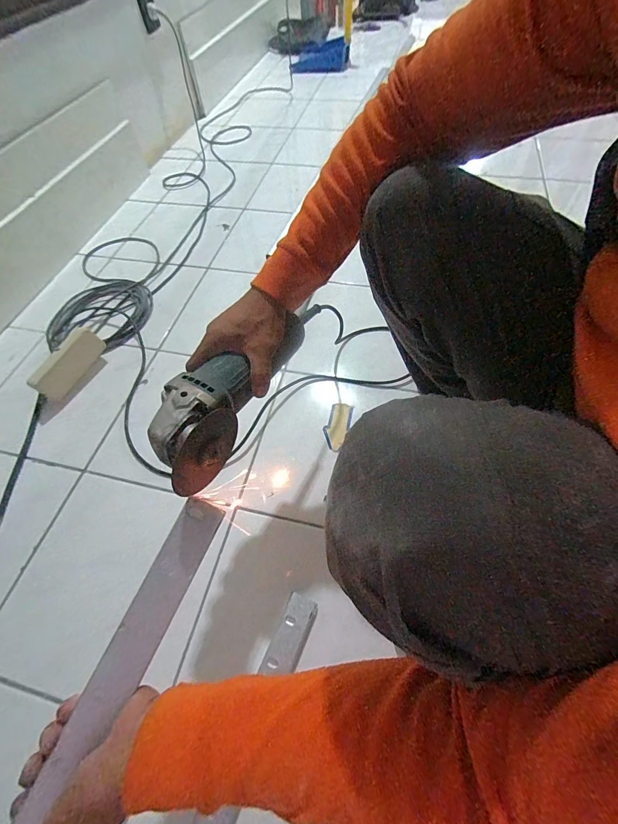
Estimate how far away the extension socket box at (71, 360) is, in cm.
71.6
